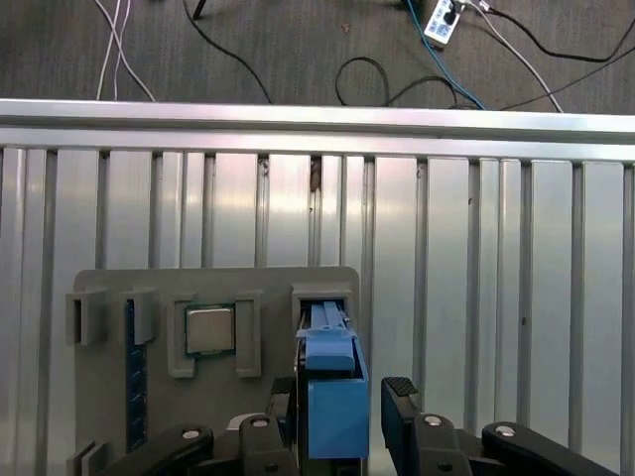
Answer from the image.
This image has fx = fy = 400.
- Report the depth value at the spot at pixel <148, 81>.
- 1152 mm
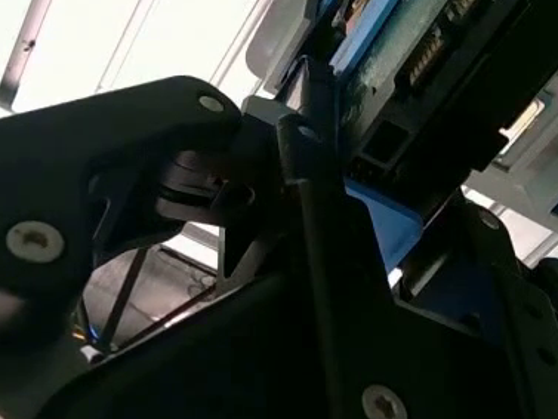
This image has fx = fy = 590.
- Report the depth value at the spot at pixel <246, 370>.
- 72 mm
